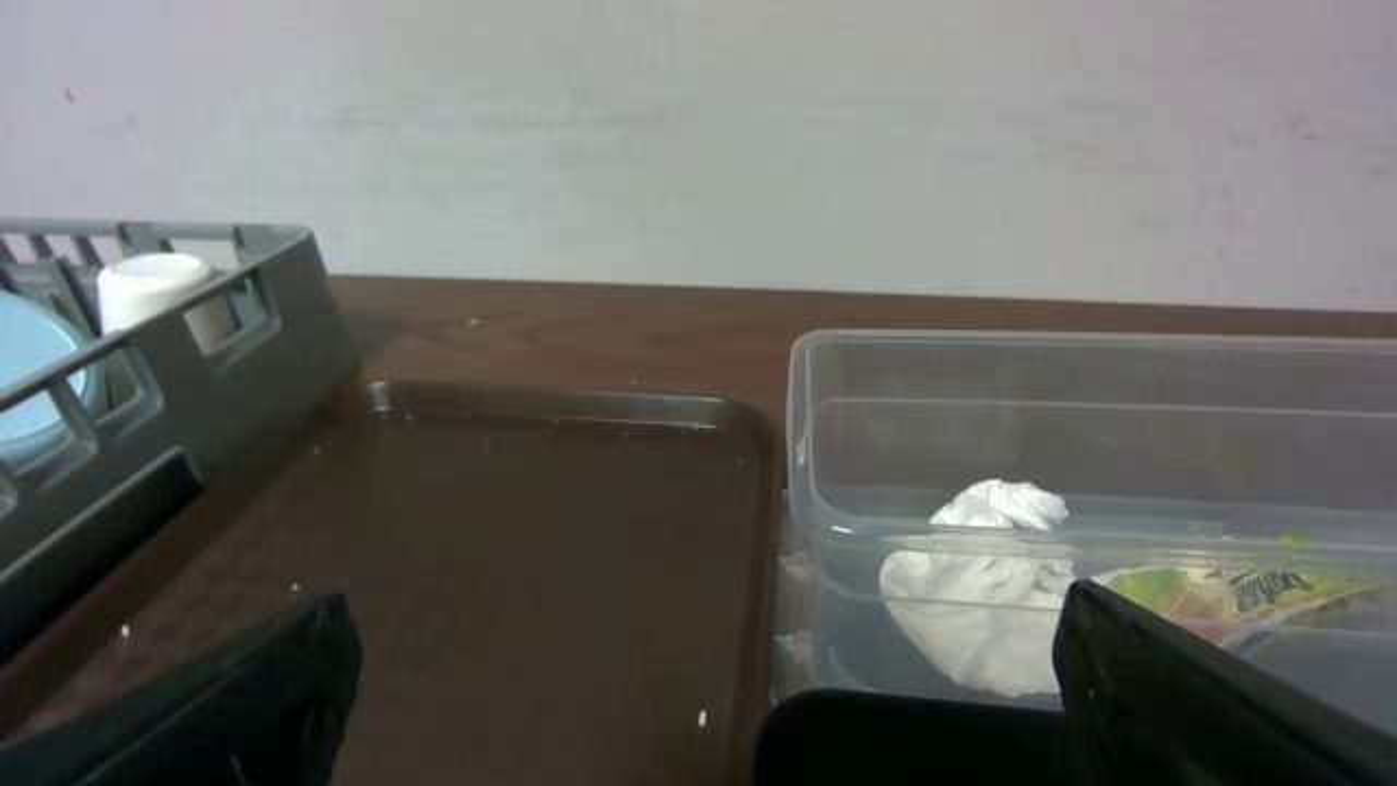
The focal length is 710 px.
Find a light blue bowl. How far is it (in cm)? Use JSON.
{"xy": [40, 337], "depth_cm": 34.1}
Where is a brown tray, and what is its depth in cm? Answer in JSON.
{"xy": [535, 525], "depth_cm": 35.9}
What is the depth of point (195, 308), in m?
0.389
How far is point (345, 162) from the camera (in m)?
0.624
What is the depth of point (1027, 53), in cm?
49.6
